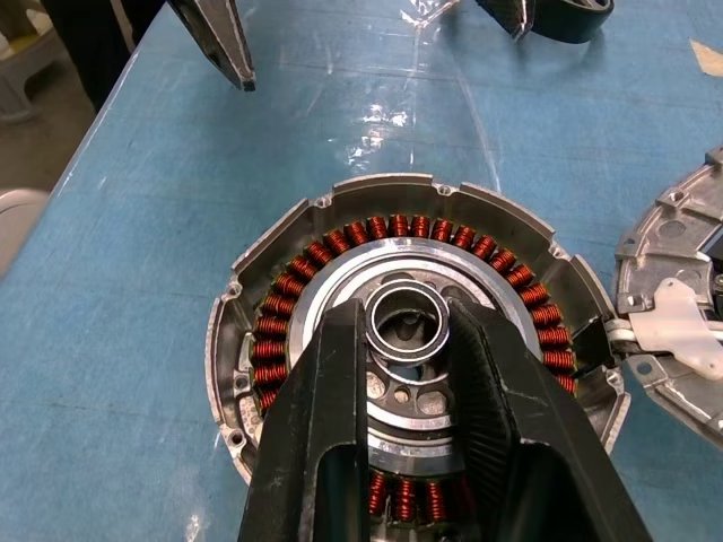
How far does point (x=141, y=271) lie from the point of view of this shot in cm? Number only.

13.9

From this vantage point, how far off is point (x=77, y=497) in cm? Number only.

10.6

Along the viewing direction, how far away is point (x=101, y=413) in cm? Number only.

11.6

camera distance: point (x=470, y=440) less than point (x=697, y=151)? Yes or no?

yes

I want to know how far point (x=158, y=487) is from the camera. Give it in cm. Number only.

10.8

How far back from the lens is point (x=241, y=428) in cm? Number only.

9.6

